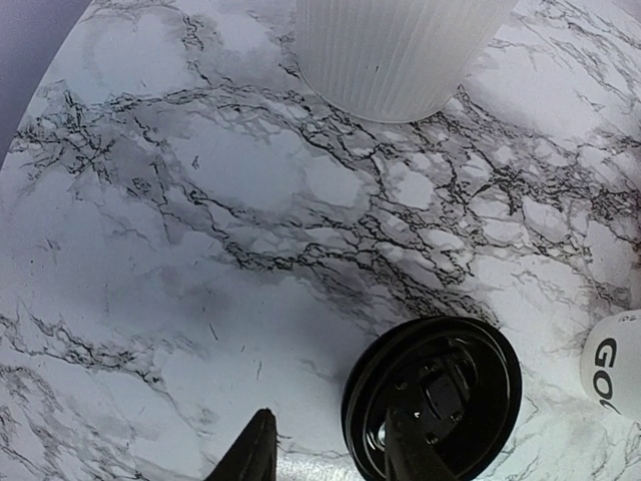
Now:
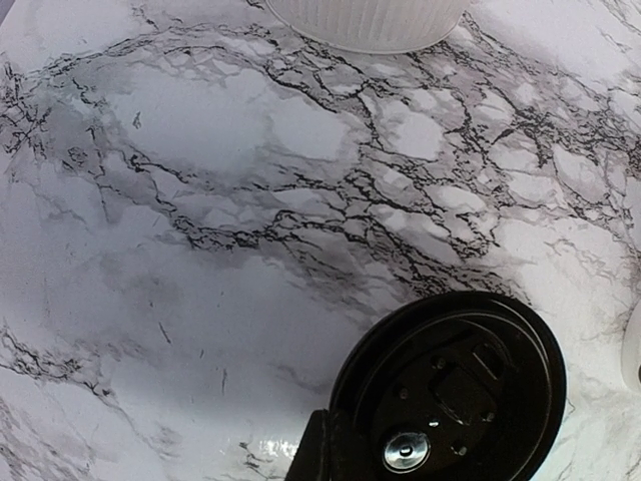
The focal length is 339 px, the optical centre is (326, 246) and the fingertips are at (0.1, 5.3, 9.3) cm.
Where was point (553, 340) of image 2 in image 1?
[513, 354]
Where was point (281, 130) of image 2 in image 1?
[312, 182]
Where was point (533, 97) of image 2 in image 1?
[509, 157]
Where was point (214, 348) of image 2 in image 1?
[253, 345]
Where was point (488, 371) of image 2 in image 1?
[463, 380]
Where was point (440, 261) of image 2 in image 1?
[427, 285]
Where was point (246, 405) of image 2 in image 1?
[275, 390]
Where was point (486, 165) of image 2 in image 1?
[466, 214]
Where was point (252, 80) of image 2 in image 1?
[290, 139]
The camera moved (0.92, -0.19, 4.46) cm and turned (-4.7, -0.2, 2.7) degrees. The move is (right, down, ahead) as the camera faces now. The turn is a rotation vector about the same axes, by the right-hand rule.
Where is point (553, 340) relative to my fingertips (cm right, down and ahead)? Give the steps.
Match in image 1: (513, 354)
Lens distortion: too large to triangulate
Estimated depth: about 10.3 cm
Right of the camera: about 8.4 cm
Down from the camera: about 3.5 cm
Offset = (right, down, depth) - fingertips = (8.4, 3.5, 10.3) - (0.1, 5.3, 9.3) = (8.3, -1.8, 1.0) cm
If I closed now, would that point be between the fingertips? no
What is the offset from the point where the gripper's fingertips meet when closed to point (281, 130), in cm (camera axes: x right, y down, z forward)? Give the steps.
Match in image 1: (312, 182)
Lens distortion: small
Corrected for the turn = (312, 182) rotated by (4.7, 0.2, -2.7) degrees = (309, 153)
Disparity in x = 309 - 281 = 28 px
Pixels from centre = 309 - 326 = -17 px
Depth = (focal length * move right - pixels from centre * move ahead) / disparity = (339 * 0.92 - (-17) * 4.46) / 28 = (311.88 - (-75.82)) / 28 = 387.7 / 28 = 13.8 cm
Right of the camera: about -1.9 cm
Down from the camera: about -5.0 cm
Offset = (right, down, depth) - fingertips = (-1.9, -5.0, 13.8) - (0.1, 5.3, 9.3) = (-2.0, -10.3, 4.5) cm
If I closed now, would that point be between the fingertips? no
